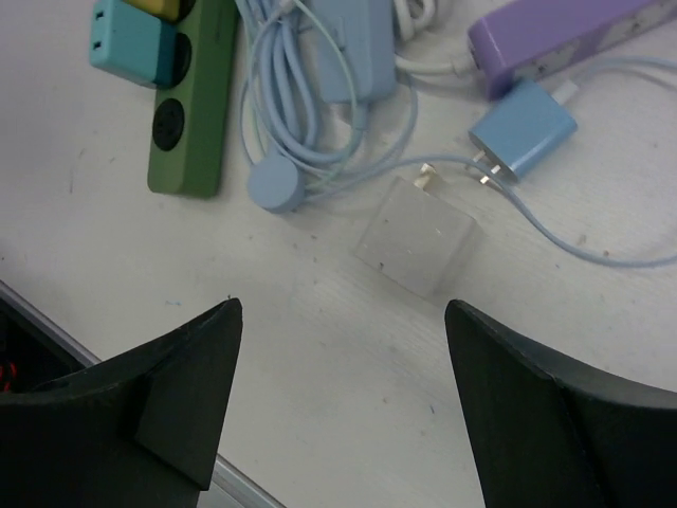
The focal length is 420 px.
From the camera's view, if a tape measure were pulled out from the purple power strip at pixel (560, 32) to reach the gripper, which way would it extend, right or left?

left

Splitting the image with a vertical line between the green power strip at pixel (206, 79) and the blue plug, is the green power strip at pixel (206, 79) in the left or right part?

left

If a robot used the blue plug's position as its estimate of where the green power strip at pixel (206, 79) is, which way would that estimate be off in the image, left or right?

right

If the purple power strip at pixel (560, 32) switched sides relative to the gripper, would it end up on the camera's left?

yes

